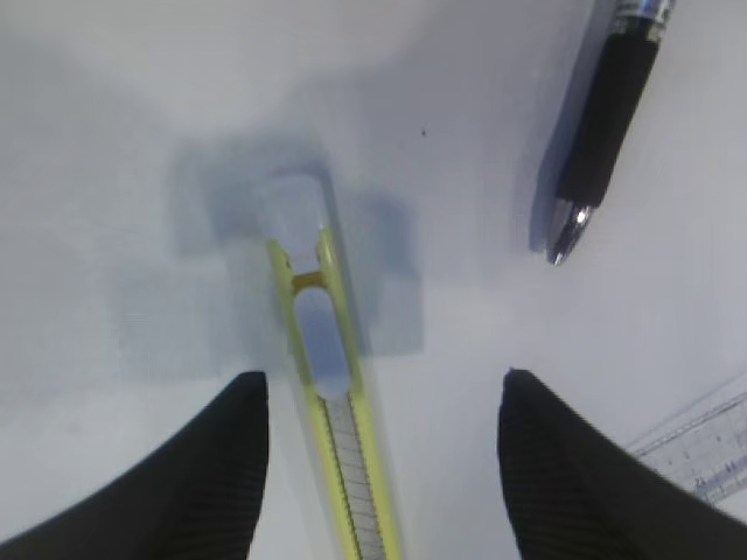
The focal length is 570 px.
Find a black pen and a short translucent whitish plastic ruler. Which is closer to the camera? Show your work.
Black pen: pixel (632, 47), depth ≈ 13.1 cm
Short translucent whitish plastic ruler: pixel (696, 449), depth ≈ 17.0 cm
Depths: 13.1 < 17.0
Closer to the camera: black pen
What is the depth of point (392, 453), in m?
0.157
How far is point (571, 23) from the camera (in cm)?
13.6
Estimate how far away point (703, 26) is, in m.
0.141
